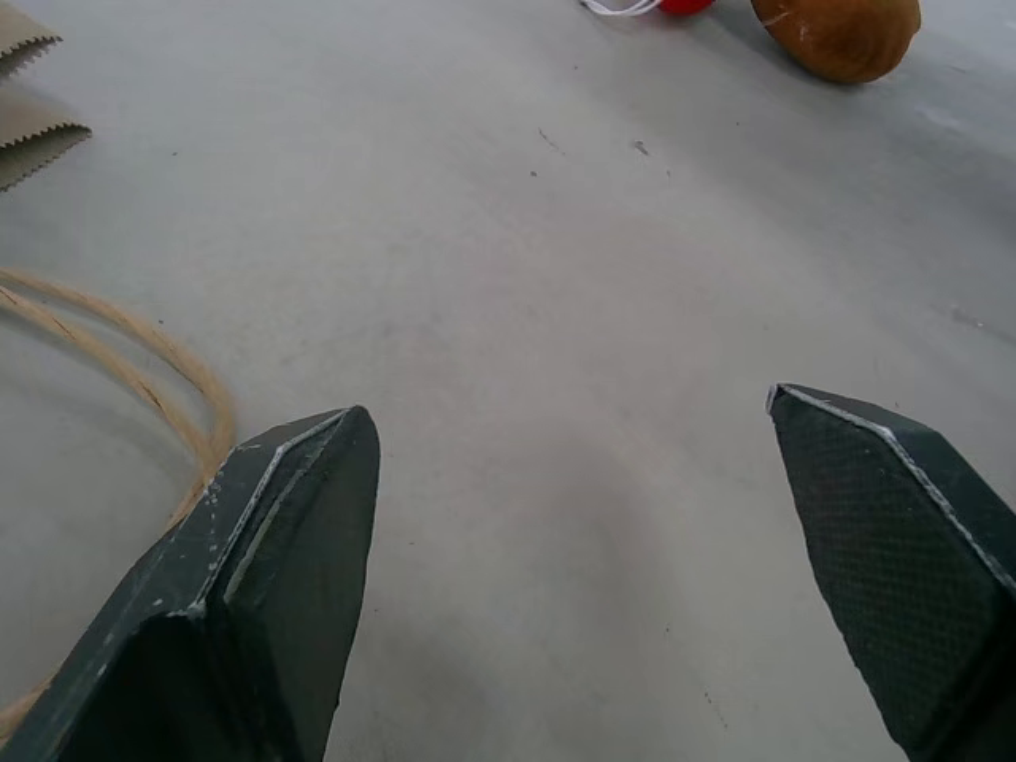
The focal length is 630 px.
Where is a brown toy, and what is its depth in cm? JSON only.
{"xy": [837, 34], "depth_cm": 28.3}
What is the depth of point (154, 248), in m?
0.144
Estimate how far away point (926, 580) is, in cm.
6.4
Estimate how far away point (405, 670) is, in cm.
10.3
